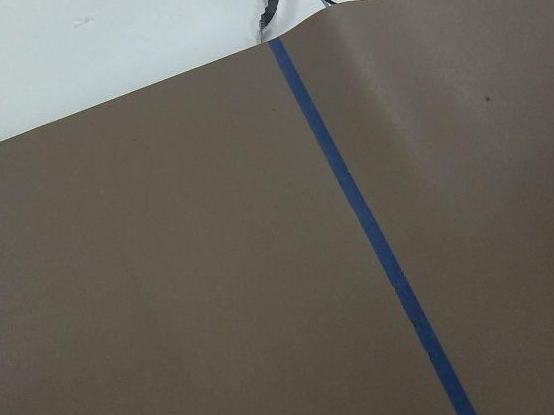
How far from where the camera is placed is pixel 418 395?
0.28m

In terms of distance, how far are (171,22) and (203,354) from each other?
378 millimetres

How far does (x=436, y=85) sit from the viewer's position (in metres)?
0.35

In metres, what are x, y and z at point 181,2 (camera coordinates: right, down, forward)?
(-0.108, -0.231, 0.525)

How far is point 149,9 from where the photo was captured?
52.3 centimetres

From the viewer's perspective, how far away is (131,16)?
0.52 m

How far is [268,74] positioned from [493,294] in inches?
8.84

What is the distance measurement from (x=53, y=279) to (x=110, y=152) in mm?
102

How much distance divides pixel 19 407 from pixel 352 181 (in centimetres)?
26.6

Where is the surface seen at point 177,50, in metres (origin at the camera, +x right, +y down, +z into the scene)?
(-0.108, -0.170, 0.501)

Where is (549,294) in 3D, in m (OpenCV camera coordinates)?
(0.170, 0.055, 0.294)

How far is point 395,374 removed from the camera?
28.3cm

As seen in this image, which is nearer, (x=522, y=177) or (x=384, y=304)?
(x=384, y=304)

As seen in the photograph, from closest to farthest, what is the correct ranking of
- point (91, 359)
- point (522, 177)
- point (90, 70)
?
point (91, 359) → point (522, 177) → point (90, 70)

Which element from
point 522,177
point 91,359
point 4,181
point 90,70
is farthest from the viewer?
point 90,70

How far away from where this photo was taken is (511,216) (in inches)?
12.33

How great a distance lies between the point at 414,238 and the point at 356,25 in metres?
0.18

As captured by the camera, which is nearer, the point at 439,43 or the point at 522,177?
the point at 522,177

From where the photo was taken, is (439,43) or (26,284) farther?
(439,43)

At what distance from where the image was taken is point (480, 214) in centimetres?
31.5

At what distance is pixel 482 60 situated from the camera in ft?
1.17

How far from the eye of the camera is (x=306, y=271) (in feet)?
1.01

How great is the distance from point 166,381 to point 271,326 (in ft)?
0.24
